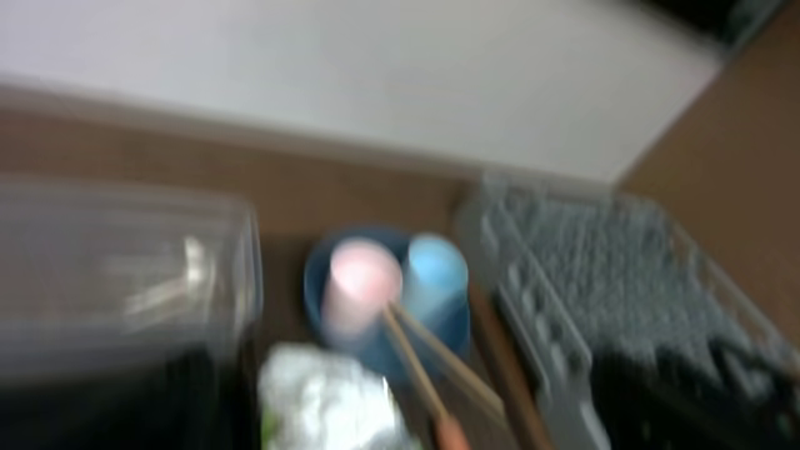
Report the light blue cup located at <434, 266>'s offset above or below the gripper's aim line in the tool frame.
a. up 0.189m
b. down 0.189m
b
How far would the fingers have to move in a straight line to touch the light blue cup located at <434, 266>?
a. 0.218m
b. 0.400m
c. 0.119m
b
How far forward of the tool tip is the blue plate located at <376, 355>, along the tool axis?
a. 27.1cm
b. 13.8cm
a
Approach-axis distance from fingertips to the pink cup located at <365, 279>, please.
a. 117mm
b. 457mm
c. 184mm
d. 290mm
d
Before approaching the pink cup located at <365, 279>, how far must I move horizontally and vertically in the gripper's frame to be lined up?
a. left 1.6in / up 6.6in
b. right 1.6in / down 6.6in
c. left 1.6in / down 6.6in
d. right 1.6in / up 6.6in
c
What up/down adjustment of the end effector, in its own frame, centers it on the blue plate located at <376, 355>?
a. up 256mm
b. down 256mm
b
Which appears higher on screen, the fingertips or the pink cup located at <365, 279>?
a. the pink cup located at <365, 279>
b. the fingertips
a
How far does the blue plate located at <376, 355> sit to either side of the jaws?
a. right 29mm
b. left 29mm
b
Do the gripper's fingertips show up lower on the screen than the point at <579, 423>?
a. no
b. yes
a
